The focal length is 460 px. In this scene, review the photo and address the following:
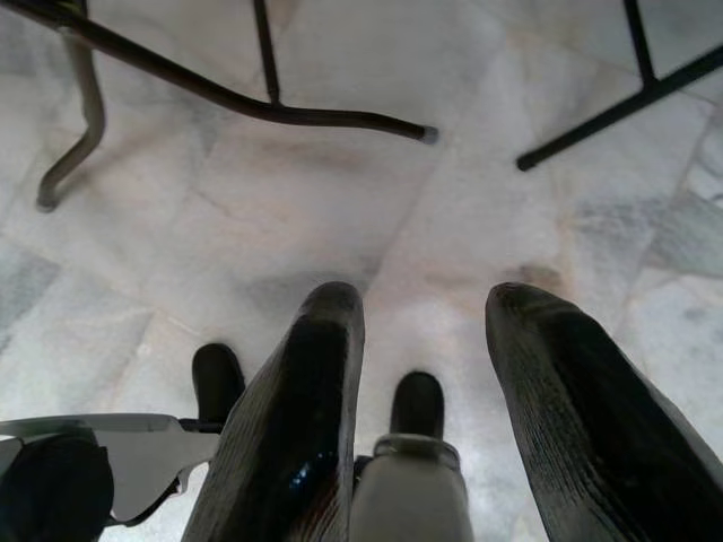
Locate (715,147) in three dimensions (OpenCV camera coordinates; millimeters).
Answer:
(512, -171, 654)

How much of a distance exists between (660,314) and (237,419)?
28.27 inches

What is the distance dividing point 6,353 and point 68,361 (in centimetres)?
10.9

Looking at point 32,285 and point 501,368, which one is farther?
point 32,285

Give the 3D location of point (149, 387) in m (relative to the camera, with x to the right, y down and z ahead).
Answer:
(-0.320, 0.185, 0.684)

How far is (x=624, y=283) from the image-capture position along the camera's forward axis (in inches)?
25.35

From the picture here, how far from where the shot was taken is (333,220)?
2.271 ft

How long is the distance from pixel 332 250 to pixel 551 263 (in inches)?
12.62

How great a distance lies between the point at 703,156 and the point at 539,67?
10.57 inches

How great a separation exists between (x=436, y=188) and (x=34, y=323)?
66.9 centimetres

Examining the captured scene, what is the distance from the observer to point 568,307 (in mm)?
78

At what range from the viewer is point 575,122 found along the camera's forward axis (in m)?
0.677

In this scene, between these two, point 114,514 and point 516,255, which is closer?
point 114,514

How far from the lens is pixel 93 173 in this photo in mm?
746

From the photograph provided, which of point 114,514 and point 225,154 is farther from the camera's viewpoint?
point 225,154

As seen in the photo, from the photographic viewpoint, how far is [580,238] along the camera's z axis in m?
0.657

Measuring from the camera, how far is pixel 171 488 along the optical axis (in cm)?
42.0

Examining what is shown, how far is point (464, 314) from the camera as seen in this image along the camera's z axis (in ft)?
2.149

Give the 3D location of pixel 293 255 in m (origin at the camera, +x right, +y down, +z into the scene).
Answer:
(-0.104, -0.015, 0.690)

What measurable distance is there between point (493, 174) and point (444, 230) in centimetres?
11.3

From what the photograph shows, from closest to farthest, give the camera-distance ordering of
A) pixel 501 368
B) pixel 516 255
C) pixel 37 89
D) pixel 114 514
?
pixel 501 368 → pixel 114 514 → pixel 516 255 → pixel 37 89

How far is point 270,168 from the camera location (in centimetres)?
71.3

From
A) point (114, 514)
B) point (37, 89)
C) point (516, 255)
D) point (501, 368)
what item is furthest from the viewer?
point (37, 89)
